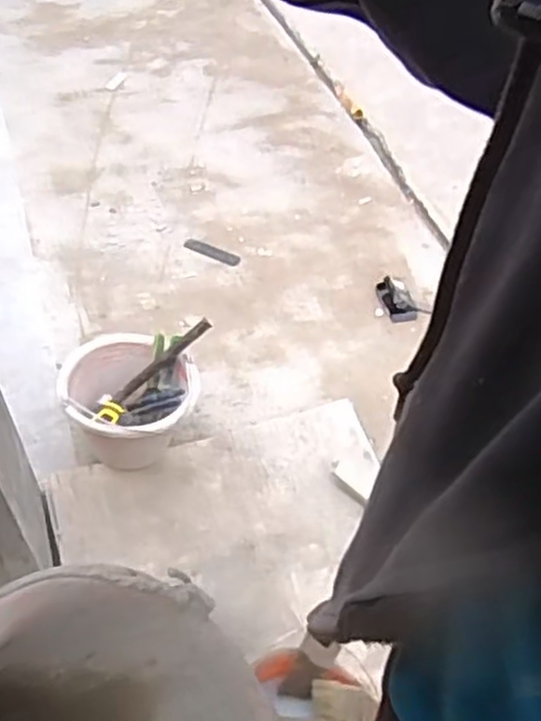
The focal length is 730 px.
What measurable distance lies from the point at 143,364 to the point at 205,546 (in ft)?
1.107

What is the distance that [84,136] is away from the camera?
1.894 meters

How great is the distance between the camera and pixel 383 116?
2.066 meters

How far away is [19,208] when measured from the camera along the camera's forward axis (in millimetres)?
1726

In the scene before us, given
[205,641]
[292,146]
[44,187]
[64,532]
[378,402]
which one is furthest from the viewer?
[292,146]

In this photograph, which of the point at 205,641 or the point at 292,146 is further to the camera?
the point at 292,146

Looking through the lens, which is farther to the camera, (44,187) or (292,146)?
(292,146)

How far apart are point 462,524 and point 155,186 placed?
1.675m

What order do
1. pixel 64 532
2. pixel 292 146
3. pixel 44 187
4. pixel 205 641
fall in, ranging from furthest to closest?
1. pixel 292 146
2. pixel 44 187
3. pixel 64 532
4. pixel 205 641

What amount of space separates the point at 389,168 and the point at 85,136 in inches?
32.42

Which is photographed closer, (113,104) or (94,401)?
(94,401)

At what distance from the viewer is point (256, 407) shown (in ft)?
4.743

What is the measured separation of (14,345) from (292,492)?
2.050 ft

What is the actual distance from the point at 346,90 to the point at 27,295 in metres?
1.146

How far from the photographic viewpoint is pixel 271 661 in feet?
3.542

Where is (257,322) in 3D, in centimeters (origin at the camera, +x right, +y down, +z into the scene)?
(-3.2, -8.5, 158.5)

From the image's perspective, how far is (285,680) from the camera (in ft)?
3.529

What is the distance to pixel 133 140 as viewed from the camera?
6.326ft

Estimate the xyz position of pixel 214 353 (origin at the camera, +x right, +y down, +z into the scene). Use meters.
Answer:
(-0.122, -0.016, 1.525)

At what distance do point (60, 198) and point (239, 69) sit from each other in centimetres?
73.2

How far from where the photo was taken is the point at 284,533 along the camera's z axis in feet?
4.298

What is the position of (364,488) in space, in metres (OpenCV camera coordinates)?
(0.154, 0.217, 1.322)

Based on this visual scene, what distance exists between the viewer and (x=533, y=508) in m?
0.257
